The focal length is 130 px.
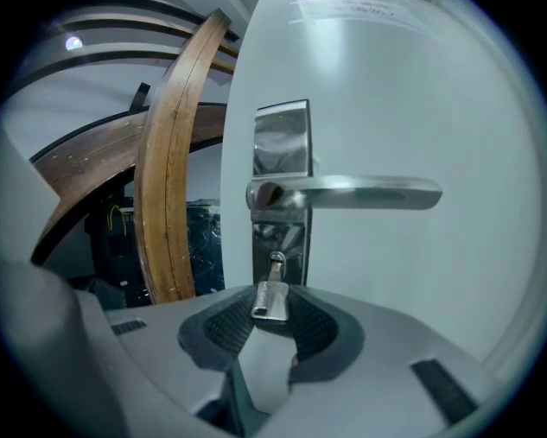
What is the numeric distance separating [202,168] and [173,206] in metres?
1.929

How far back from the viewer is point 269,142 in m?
0.140

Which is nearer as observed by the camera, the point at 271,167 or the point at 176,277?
the point at 271,167

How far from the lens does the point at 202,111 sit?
543mm

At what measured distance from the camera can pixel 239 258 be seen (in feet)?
0.567

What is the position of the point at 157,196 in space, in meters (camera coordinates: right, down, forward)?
(-0.344, -0.068, 0.311)

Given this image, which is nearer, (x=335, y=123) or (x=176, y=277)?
(x=335, y=123)

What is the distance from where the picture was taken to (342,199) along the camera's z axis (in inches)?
4.74

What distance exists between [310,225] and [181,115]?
549mm

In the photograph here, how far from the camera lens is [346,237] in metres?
0.124

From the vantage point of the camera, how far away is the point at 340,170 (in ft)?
0.395

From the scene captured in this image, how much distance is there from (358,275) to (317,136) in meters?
0.157

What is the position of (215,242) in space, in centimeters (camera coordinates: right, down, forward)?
(-37.8, 15.3, 80.7)

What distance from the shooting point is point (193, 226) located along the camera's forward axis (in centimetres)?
84.8

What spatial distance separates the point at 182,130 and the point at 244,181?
0.426 meters

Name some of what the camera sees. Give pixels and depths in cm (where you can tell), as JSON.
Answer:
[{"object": "door", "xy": [411, 101]}, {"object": "key", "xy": [273, 289], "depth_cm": 10.4}, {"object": "lock", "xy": [282, 161], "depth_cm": 13.6}, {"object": "handle", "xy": [359, 193], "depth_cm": 11.3}]

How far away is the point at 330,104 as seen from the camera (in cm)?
11.5

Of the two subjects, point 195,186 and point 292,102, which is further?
point 195,186
